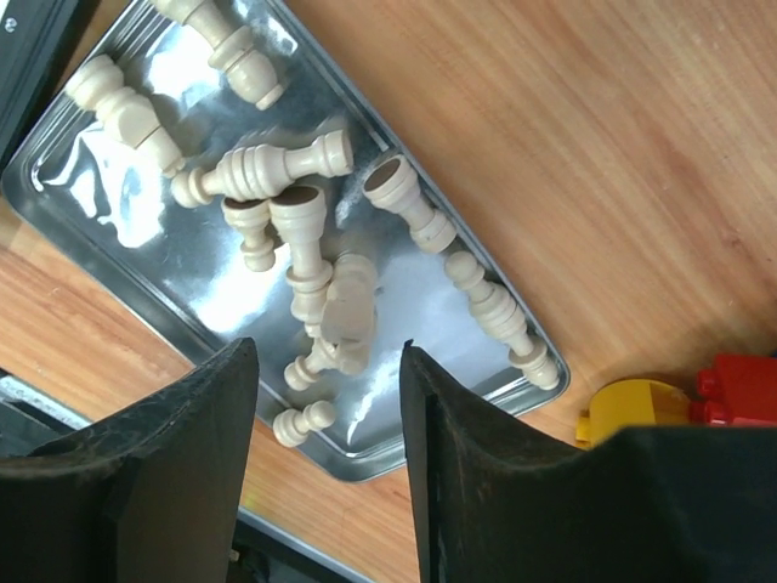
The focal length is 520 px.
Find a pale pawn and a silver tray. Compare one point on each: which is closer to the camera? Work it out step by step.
Pale pawn: at (296, 422), depth ≈ 22.4 cm
Silver tray: at (89, 193), depth ≈ 18.7 cm
Depths: 18.7 < 22.4
Answer: silver tray
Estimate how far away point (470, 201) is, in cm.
17.4
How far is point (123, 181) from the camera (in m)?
0.182
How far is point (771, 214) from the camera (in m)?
0.165
